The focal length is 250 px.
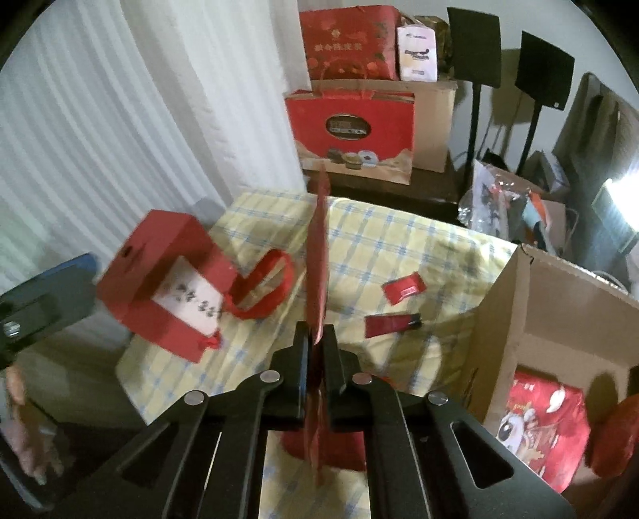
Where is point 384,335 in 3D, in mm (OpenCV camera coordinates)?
(69, 69, 225)

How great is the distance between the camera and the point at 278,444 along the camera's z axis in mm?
179

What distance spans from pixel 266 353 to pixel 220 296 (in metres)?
0.084

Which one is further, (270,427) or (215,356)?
(215,356)

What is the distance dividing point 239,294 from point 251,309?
0.030m

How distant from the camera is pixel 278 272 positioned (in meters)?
0.291

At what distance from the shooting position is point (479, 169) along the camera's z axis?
20.35 inches

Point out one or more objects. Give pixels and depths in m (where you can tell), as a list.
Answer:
- red gift box [160, 276]
- open cardboard box [555, 331]
- flat red card sleeve [318, 256]
- yellow checked cloth [399, 248]: 0.275 m

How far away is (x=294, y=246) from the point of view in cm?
31.2

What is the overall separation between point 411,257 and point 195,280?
0.772 ft

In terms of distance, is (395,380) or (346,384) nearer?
(346,384)

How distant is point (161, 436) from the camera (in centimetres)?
4.7

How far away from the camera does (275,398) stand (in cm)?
7.1

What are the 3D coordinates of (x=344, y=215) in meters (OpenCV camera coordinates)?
(0.042, -0.066, 0.322)

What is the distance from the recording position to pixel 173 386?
233 millimetres

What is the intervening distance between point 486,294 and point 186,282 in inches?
11.66

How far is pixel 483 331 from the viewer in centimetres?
17.2

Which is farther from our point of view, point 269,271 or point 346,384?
point 269,271
